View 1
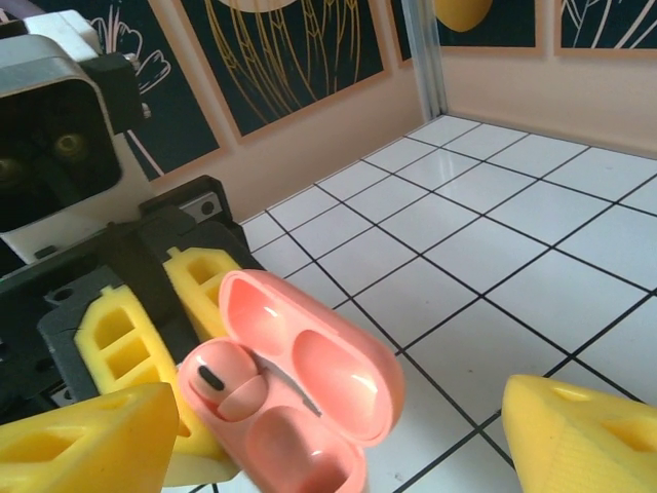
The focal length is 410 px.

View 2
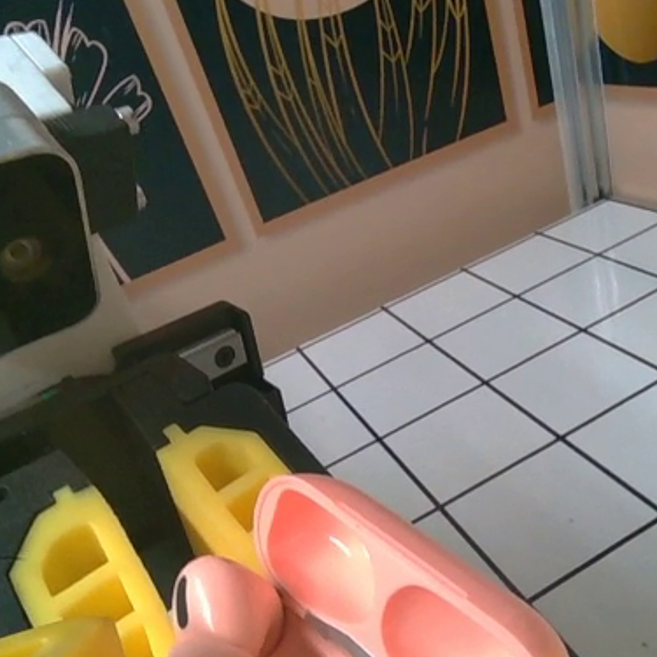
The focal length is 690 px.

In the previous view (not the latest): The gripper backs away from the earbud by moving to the right.
